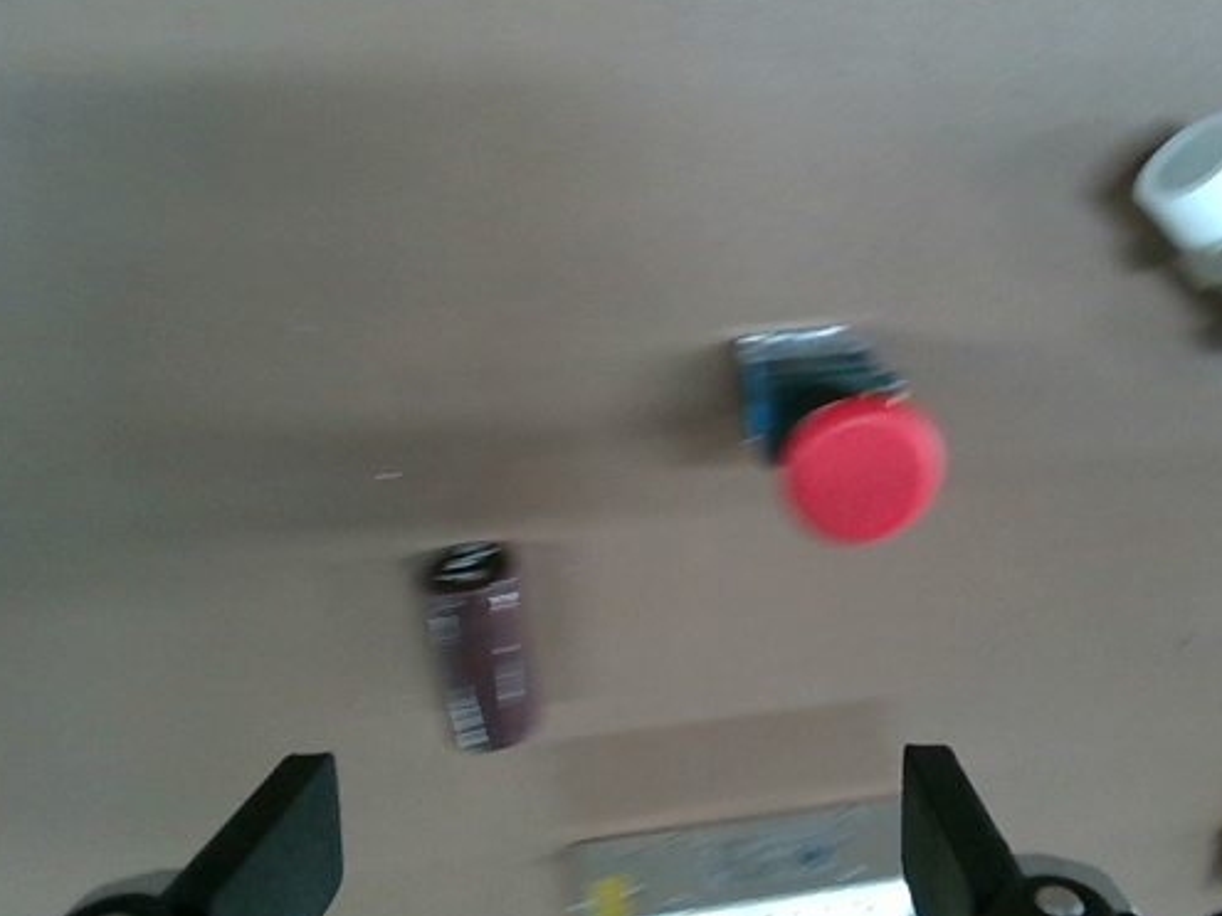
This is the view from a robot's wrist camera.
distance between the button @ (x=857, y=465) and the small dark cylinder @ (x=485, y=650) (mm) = 140
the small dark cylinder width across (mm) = 29
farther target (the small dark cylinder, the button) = small dark cylinder
